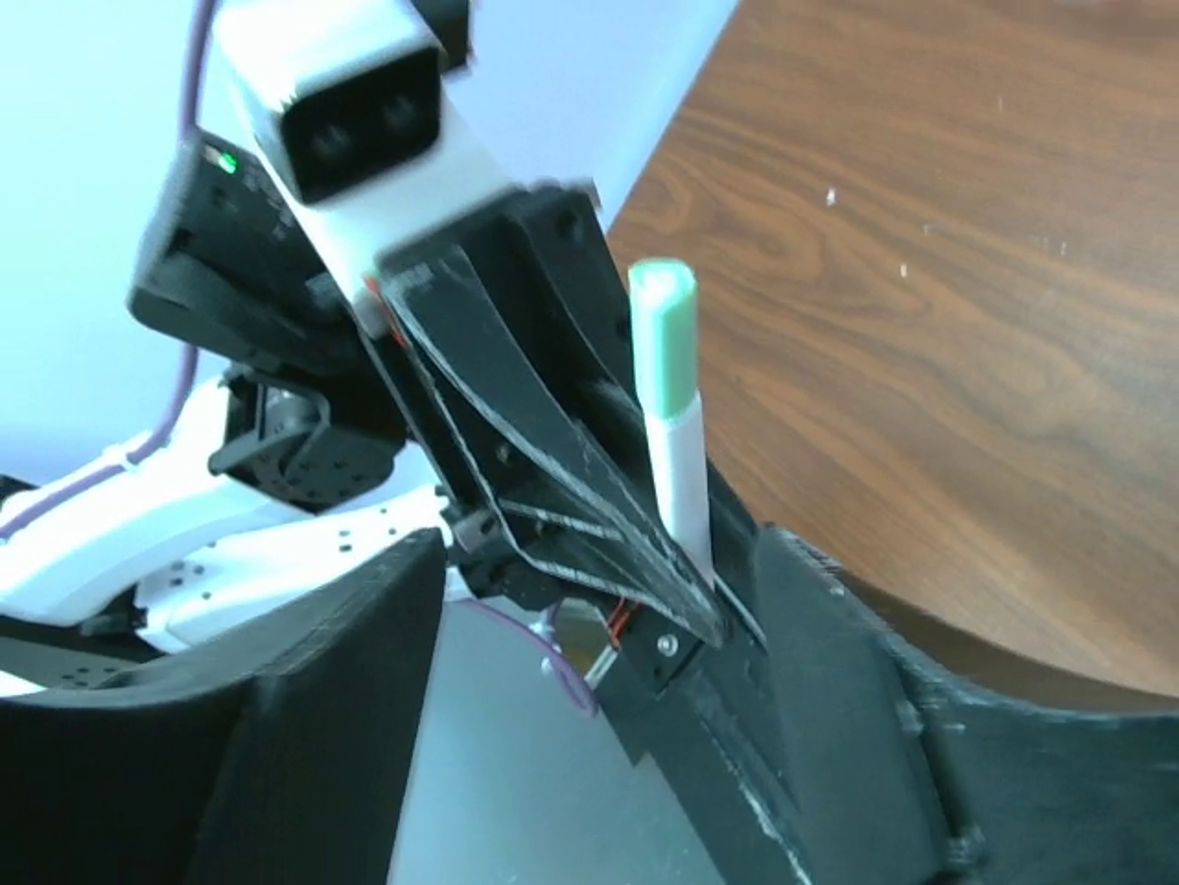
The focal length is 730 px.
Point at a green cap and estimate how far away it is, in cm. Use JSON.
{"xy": [665, 308], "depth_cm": 12.9}
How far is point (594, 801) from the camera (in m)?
0.510
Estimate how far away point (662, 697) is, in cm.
48.4
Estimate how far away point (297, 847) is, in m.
0.080
